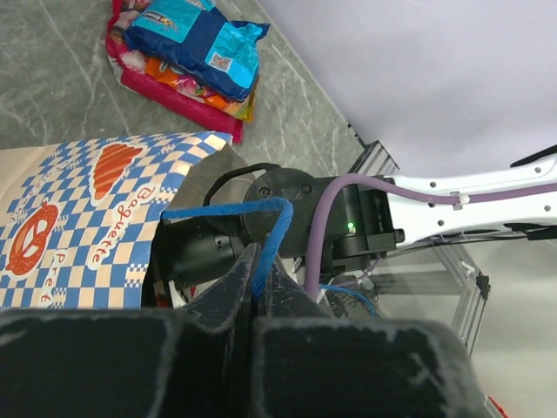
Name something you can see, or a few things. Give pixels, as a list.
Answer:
- blue string handle (226, 209)

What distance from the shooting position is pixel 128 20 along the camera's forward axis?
0.480 metres

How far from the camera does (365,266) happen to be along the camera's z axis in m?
0.300

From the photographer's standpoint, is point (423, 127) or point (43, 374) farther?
point (423, 127)

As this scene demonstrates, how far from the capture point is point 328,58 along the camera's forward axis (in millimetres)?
756

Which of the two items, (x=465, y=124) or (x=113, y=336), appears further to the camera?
(x=465, y=124)

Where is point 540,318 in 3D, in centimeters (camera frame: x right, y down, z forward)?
(78.9, 32.0, 101.0)

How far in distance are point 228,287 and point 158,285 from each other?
0.164 m

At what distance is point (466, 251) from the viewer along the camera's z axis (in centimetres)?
99.5

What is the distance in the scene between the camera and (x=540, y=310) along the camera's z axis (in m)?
1.004

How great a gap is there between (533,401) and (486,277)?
0.493 meters

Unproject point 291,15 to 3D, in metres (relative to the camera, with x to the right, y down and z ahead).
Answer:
(0.031, -0.424, 0.731)

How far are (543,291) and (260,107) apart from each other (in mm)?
974

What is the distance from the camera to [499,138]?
0.677 meters

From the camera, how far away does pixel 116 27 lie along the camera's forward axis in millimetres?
474

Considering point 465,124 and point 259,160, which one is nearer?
point 259,160

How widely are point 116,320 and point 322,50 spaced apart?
81.2 cm

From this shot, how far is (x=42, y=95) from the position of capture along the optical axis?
44.8 cm
